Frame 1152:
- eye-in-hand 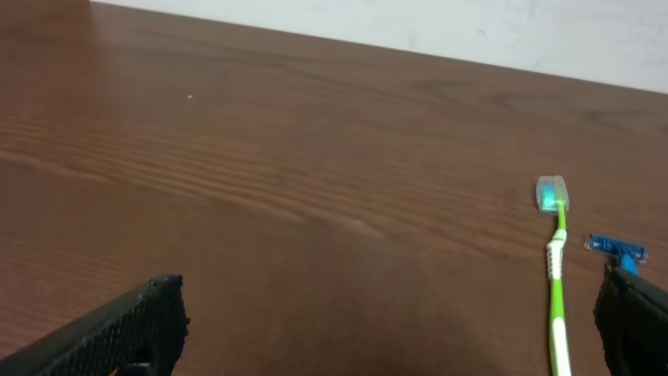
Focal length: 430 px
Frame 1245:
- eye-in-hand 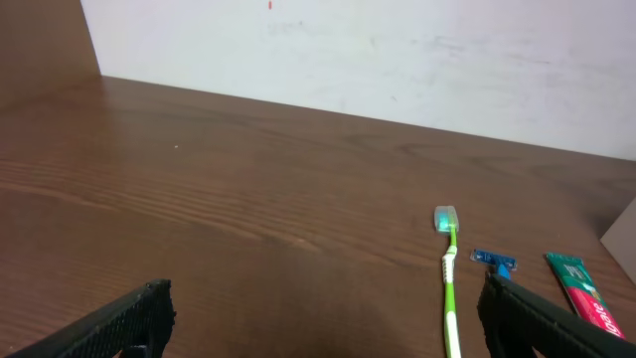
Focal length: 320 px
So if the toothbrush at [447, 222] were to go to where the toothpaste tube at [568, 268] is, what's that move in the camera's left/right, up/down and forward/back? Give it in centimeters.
right 10.7, then down 4.1, then back 3.7
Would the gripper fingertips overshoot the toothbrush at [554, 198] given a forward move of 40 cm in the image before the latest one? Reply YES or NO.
YES
